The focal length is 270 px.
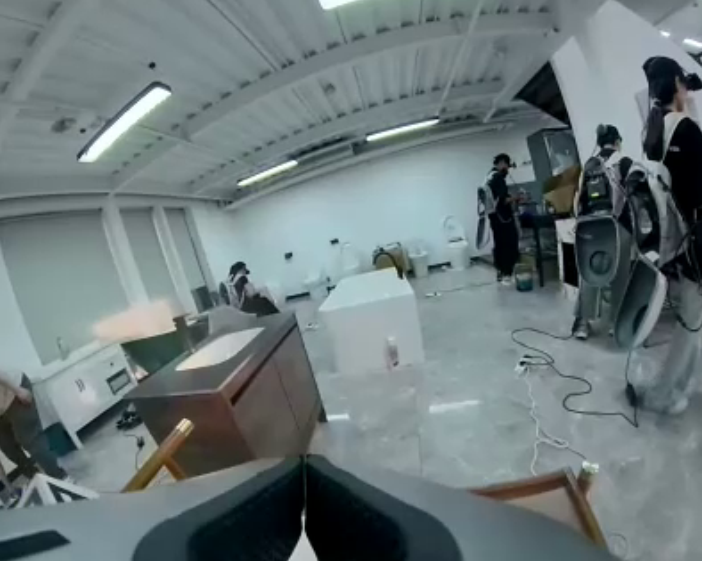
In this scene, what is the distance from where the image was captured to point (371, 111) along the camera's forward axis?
3892 mm

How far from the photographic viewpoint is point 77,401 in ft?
5.181

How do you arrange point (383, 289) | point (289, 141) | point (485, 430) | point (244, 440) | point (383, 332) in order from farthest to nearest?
point (289, 141) → point (383, 289) → point (383, 332) → point (485, 430) → point (244, 440)

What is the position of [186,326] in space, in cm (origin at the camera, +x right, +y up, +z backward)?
(-76.0, -19.9, -108.3)

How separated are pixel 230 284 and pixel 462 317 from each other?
9.223 feet

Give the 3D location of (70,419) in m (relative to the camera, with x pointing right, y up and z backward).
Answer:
(-2.567, -1.200, -1.446)

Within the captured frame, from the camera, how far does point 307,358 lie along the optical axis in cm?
145.8

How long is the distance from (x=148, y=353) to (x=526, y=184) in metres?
6.684

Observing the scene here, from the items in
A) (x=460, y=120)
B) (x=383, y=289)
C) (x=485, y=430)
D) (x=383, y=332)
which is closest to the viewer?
(x=485, y=430)

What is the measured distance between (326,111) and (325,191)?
1.624 m

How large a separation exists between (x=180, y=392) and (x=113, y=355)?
253.8 centimetres

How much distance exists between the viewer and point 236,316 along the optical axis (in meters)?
2.238

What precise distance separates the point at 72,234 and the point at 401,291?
13.019 feet

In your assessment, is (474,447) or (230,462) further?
(474,447)

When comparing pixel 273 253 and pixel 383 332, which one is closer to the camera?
pixel 383 332

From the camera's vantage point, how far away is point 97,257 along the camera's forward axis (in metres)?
2.686

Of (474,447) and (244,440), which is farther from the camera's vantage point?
(474,447)

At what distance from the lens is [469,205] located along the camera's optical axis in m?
5.007

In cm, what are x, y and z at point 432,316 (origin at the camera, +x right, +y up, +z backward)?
(91.0, -38.1, -297.7)

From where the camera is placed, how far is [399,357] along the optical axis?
2027mm

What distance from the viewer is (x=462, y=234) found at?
510.3 cm

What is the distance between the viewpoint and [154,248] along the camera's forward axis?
3724mm

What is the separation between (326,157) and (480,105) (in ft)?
9.216
